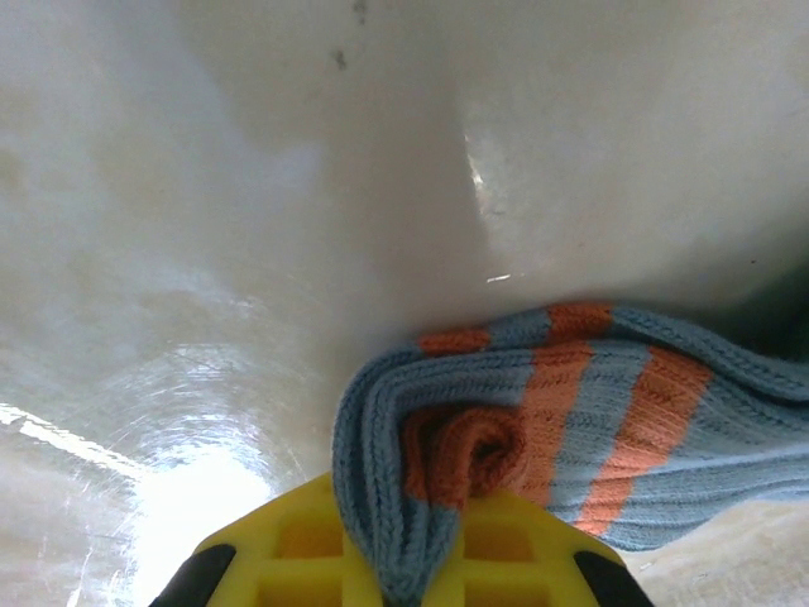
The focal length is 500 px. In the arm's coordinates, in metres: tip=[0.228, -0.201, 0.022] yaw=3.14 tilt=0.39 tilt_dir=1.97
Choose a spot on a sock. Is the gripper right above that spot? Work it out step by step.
Sock: at (622, 417)
Where the gripper would land: (391, 435)
Gap right in the image ≈ 0.040 m
Gap up in the image ≈ 0.014 m
Image right, in the arm's axes = (cos(yaw), sin(yaw)) = (cos(3.14), sin(3.14)) = (-1.000, 0.002)
Image up, in the arm's axes = (-sin(yaw), cos(yaw)) = (-0.002, -1.000)
Move = gap right × image right + gap up × image up = 0.040 × (-1.000, 0.002) + 0.014 × (-0.002, -1.000) = (-0.040, -0.014) m
Target = tip + move = (0.228, -0.201) + (-0.040, -0.014) = (0.188, -0.215) m
Distance to move = √((-0.040)² + (-0.014)²) = 0.042 m
Lined up (within 0.02 m)? 0.042 ≥ 0.02, so no
